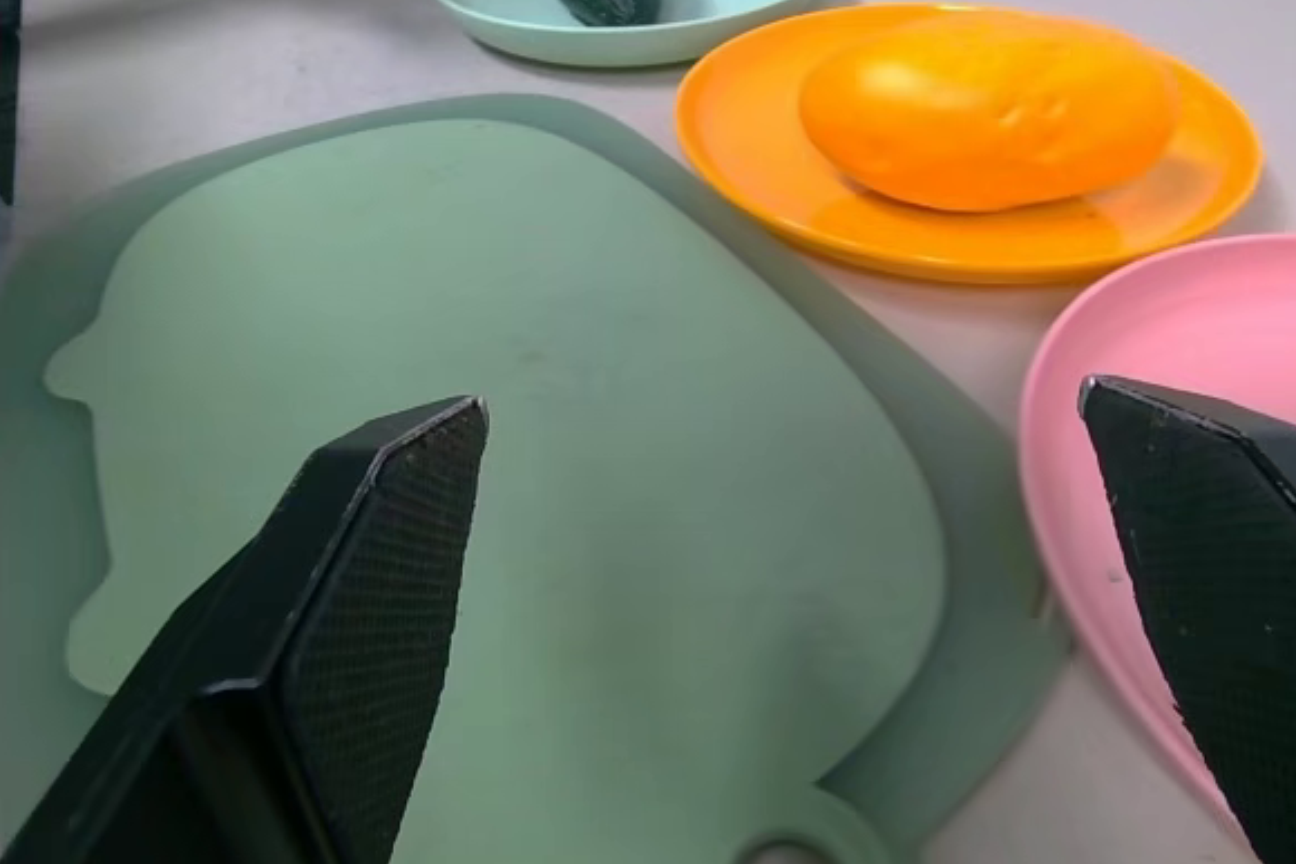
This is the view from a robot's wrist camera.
Prompt: Is a small rightward camera yaw a good way to centre the mango?
Response: yes

Prompt: Hit the mango from its left side, as seen in the image: would it move toward the picture's middle?
Response: no

